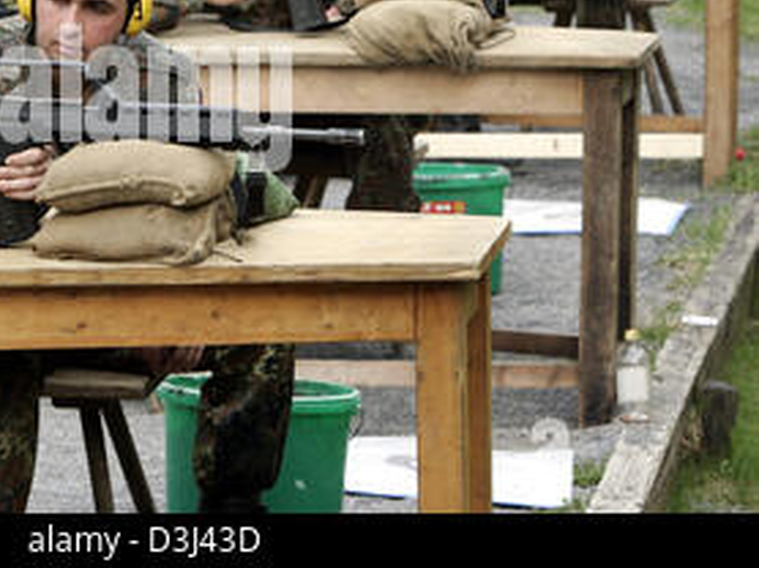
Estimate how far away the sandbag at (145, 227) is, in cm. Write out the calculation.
Endpoints: (29, 244), (234, 231)
Real size ≈ 39.4 cm
Apparent size = √((234 − 29)² + (244 − 231)²) = 205 px
Focal length ≈ 4150 px
Distance from the camera = focal length × real size ÷ apparent size = 4150 × 39.4 ÷ 205 = 797.6 cm
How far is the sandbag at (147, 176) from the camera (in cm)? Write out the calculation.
Endpoints: (41, 180), (235, 172)
Real size ≈ 37.8 cm
Apparent size = √((235 − 41)² + (180 − 172)²) = 194 px
Distance from the camera = focal length × real size ÷ apparent size = 4150 × 37.8 ÷ 194 = 808.6 cm
